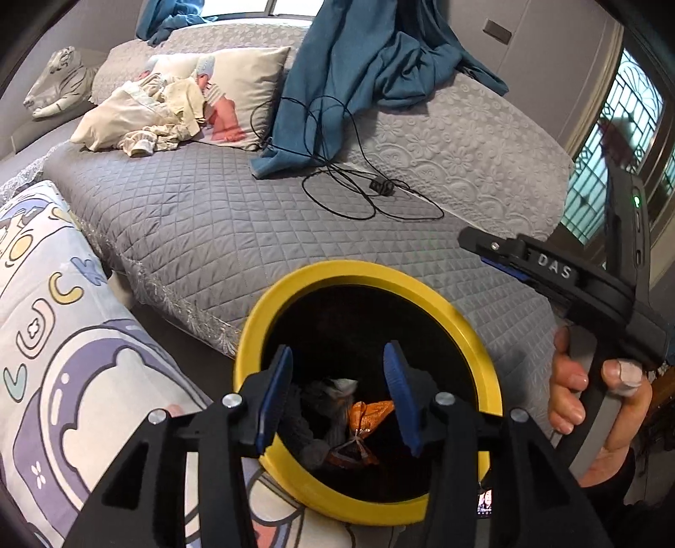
- How far is the printed pillow at (245, 76) from where the picture was taken, in centimeters?
- 56.6 cm.
- depth from camera for the spot at pixel (331, 210)
Report lengths in centimeters.
- 55.5 cm.
- Depth reading at the orange wrapper at (367, 415), in centimeters?
- 37.4 cm.
- The yellow-rimmed bin at (270, 304) or the spot at pixel (229, 158): which one is farther away from the camera?
- The spot at pixel (229, 158).
